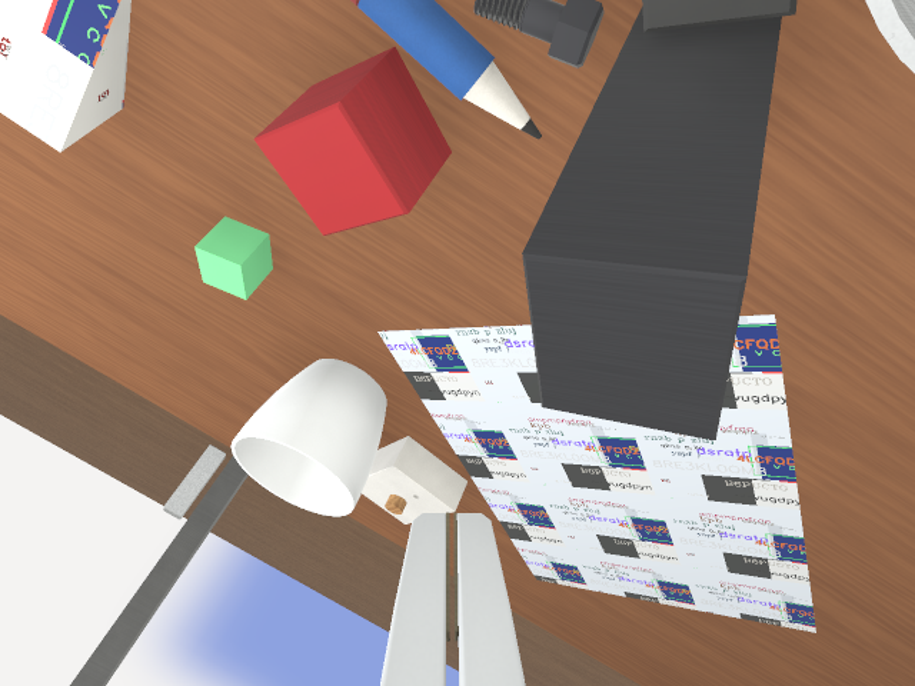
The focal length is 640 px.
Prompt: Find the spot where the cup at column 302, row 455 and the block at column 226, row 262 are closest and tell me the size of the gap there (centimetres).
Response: 6.6

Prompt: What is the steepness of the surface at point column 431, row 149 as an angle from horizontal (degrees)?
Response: 90

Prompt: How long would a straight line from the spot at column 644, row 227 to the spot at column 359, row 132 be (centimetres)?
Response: 13.3

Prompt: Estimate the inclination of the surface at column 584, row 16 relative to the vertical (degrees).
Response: 30

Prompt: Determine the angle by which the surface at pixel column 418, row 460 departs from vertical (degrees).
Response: 0

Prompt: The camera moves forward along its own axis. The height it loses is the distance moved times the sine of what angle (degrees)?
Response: 38

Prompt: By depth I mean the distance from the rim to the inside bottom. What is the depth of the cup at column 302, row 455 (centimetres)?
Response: 6.7

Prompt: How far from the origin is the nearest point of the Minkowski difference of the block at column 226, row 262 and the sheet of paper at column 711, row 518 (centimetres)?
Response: 7.0

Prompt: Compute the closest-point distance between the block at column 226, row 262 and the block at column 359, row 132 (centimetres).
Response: 8.7

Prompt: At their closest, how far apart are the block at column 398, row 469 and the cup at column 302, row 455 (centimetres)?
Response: 1.9

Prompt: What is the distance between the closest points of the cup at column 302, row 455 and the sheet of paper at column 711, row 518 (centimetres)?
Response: 2.5

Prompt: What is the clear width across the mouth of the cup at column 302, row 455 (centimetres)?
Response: 7.9

